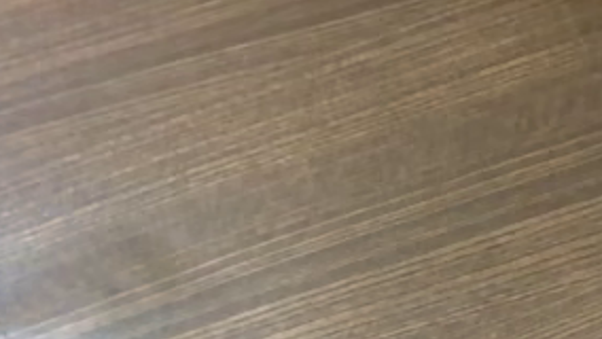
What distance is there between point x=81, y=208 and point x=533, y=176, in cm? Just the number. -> 20.7
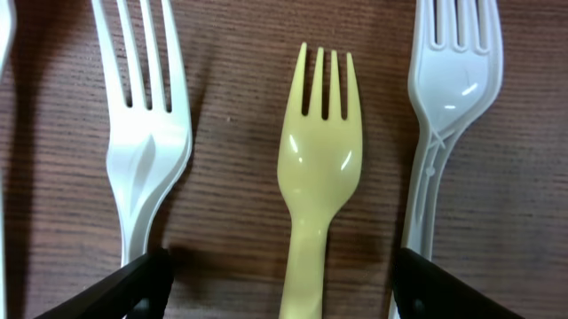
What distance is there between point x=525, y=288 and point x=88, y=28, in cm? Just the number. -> 18.1
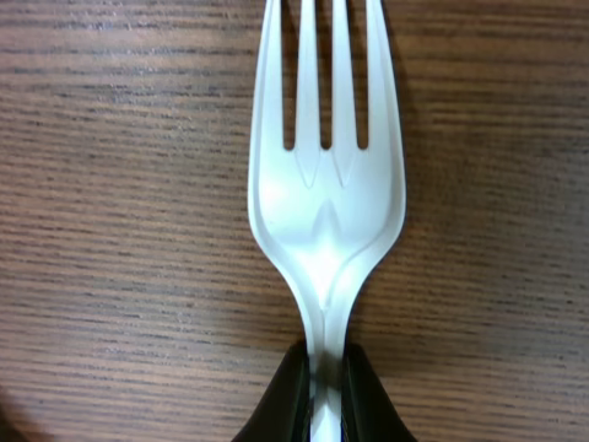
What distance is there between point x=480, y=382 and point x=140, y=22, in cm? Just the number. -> 11.4
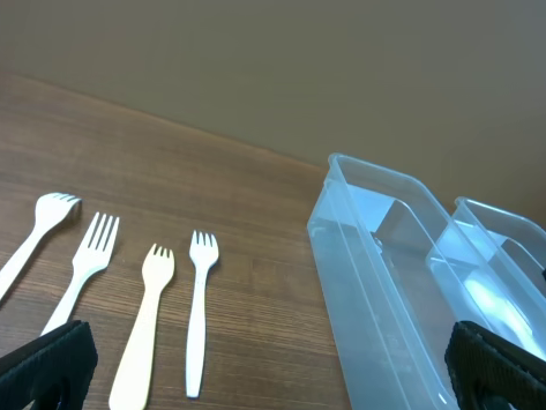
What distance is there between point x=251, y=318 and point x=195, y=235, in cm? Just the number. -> 10.6
